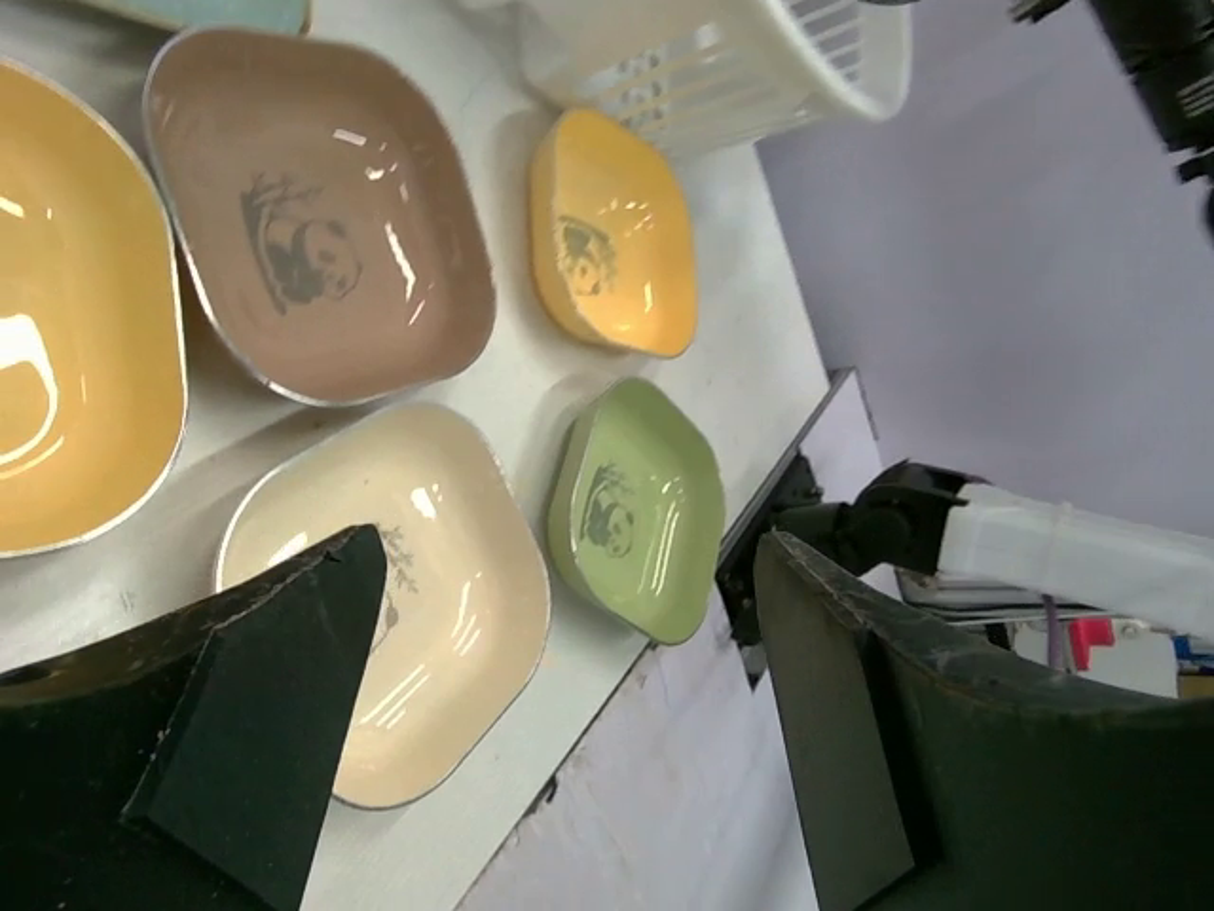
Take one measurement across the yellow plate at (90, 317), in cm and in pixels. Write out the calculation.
Actual size ≈ 13.0 cm
Edge pixels: (92, 112), (92, 536)
Size in the image = 536 - 112 = 424 px
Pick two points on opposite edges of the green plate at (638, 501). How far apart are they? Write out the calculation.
Actual size ≈ 13.6 cm
Edge pixels: (614, 613), (668, 399)
Size in the image = sqrt((668 - 614)^2 + (613 - 399)^2) = 221 px
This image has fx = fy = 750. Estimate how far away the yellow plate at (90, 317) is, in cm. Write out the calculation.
Distance from the camera = focal length * actual size / size in the image = 750 * 13.0 / 424 = 23.0 cm
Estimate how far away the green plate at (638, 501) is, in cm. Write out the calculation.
Distance from the camera = focal length * actual size / size in the image = 750 * 13.6 / 221 = 46.2 cm
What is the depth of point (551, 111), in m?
0.463
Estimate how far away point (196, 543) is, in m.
0.271
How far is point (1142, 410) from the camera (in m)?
0.698
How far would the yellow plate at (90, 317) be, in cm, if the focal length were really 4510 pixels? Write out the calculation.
Distance from the camera = focal length * actual size / size in the image = 4510 * 13.0 / 424 = 138.3 cm
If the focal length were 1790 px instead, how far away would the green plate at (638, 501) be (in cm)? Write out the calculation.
Distance from the camera = focal length * actual size / size in the image = 1790 * 13.6 / 221 = 110.2 cm
